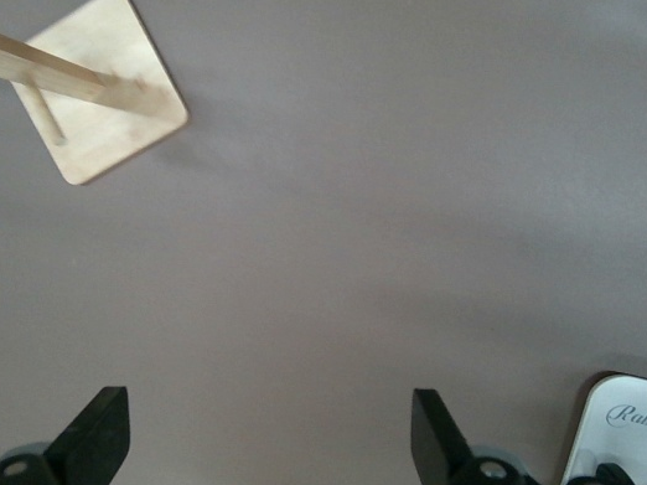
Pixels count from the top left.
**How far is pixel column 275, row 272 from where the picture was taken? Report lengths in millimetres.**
The distance from the camera to pixel column 275, row 272 is 541 mm.

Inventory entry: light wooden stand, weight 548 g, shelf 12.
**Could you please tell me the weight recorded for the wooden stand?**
The recorded weight of the wooden stand is 548 g.

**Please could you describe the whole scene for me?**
A mostly bare grey surface is seen from above, with part of a light wooden stand at the top left. Two black gripper fingers reach in from the bottom edge. At the bottom right is part of a white item with dark script lettering on it.

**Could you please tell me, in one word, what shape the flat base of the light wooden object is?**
Square

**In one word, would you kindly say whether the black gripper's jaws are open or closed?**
Open

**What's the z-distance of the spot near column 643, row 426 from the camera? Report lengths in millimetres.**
Relative to the camera, the spot near column 643, row 426 sits at a depth of 543 mm.

